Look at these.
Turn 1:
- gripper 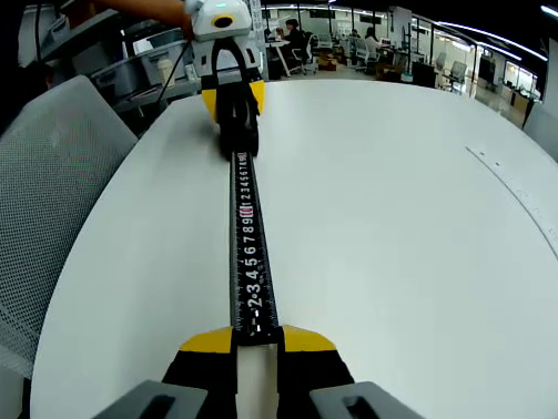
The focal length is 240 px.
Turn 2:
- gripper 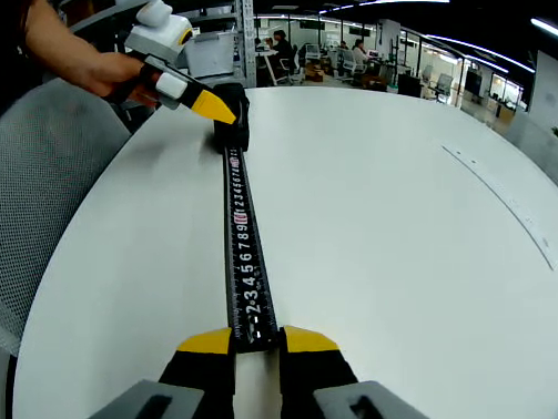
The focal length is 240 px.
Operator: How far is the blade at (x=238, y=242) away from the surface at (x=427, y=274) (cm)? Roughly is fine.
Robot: 15 cm
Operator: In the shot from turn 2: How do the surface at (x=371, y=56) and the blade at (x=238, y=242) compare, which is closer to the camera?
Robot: the blade at (x=238, y=242)
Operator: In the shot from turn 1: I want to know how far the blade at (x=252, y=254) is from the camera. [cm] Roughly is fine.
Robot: 16 cm
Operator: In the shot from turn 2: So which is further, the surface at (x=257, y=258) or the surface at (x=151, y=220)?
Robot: the surface at (x=151, y=220)
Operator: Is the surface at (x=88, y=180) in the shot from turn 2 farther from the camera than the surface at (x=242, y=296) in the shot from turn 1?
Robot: yes
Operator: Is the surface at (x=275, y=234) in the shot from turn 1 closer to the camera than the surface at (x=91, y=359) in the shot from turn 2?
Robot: no
